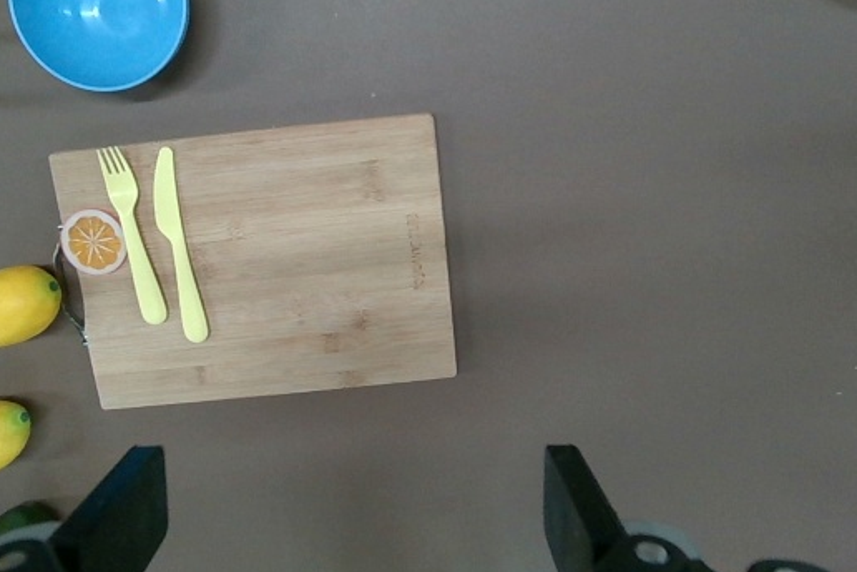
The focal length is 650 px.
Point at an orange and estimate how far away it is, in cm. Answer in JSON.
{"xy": [90, 235], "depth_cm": 55.3}
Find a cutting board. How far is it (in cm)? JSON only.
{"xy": [316, 221], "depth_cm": 55.7}
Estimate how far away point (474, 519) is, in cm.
62.4
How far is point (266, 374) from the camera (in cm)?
58.4
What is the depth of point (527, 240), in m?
0.574
